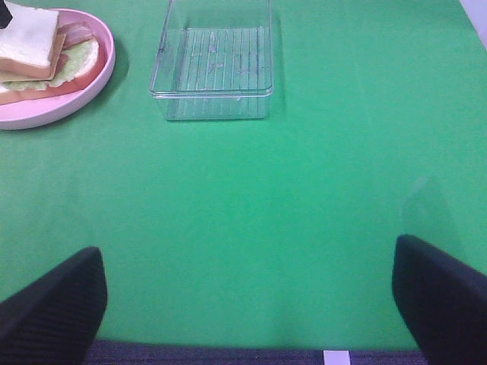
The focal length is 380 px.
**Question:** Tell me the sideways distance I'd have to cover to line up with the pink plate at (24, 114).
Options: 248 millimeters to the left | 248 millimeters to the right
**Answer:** 248 millimeters to the left

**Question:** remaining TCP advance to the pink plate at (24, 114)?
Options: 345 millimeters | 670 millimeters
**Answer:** 345 millimeters

